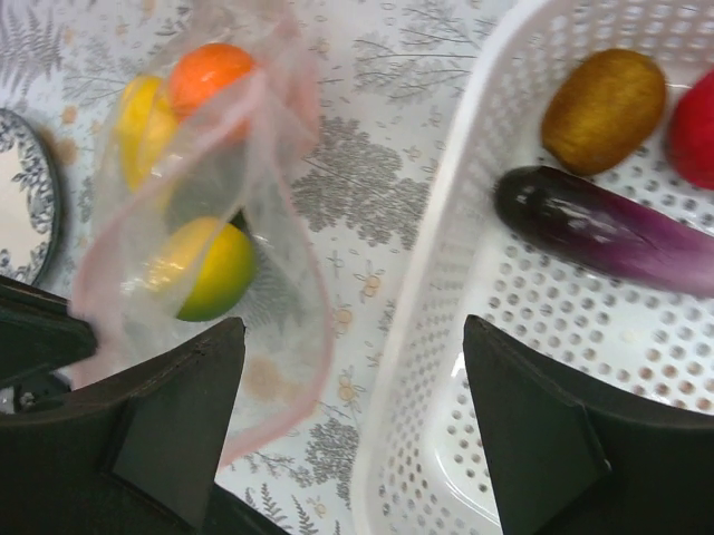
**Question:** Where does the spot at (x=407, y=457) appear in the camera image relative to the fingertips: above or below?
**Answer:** below

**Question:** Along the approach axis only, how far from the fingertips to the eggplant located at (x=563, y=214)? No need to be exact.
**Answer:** roughly 94 millimeters

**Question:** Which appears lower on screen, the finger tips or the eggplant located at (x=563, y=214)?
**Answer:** the finger tips

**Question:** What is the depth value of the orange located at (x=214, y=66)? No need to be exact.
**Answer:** roughly 287 millimeters

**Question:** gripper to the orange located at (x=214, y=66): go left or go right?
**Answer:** left

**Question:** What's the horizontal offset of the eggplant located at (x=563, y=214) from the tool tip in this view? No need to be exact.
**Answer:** right 112 millimeters

